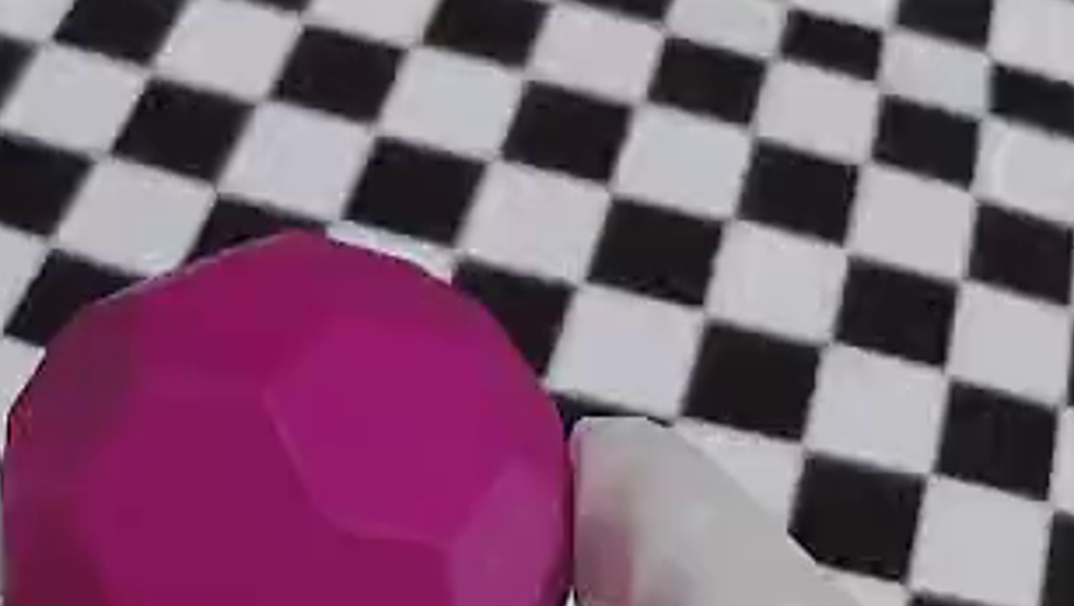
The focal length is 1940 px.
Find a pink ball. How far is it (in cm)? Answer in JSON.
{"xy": [292, 478], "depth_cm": 11.2}
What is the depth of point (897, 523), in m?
0.269
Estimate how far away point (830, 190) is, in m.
0.314
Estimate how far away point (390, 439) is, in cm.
11.5
